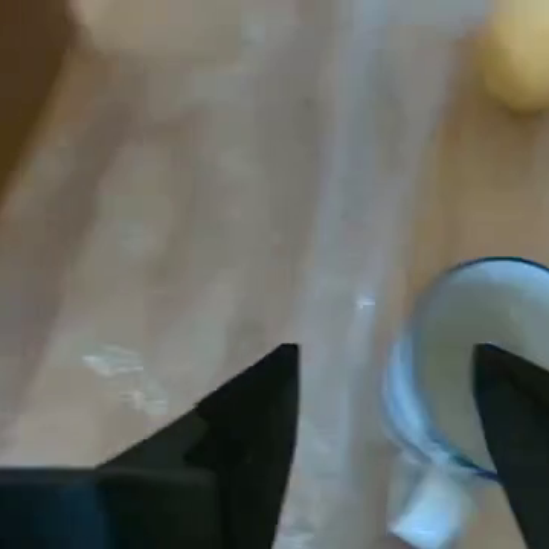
**Would a leftward sideways sweep of the gripper, in the camera's view, be the direction that could clip the mug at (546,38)?**
No

**To close the horizontal gap between the mug and the gripper by moving only the mug, should it be shifted right or left?**
Left

